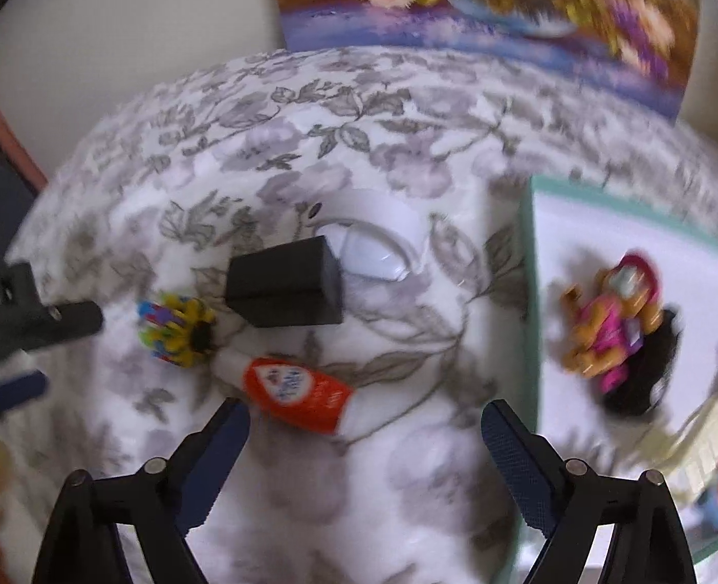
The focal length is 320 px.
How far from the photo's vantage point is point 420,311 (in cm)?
16.1

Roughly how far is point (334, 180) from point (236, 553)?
9.42 inches

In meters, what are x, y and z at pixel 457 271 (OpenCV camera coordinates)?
(0.054, -0.012, 0.168)

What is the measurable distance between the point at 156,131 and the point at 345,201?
359 mm

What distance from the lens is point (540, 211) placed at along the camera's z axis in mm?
174

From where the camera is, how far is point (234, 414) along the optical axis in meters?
0.092

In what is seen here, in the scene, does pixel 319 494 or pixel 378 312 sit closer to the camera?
pixel 319 494

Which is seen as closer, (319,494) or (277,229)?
(319,494)

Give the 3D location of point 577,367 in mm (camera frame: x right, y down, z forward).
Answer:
(103, 34, 120)

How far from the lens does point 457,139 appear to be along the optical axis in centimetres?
21.4

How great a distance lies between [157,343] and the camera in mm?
140

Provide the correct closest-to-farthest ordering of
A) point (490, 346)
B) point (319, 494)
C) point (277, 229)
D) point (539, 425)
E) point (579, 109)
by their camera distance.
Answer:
point (539, 425)
point (319, 494)
point (490, 346)
point (277, 229)
point (579, 109)

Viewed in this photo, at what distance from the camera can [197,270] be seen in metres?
0.194

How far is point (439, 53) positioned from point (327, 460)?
0.432 meters

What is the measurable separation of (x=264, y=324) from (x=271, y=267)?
3.8cm

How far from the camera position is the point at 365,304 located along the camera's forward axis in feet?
0.548

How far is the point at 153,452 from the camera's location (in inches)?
5.56

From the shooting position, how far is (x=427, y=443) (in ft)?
0.431

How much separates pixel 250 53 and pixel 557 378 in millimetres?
592

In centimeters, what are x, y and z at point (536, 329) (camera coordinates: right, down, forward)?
(7.9, 1.6, 12.4)

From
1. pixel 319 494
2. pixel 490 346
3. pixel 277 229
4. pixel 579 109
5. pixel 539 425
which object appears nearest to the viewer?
pixel 539 425

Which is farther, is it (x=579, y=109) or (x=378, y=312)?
(x=579, y=109)

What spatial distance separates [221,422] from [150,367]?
0.123 metres
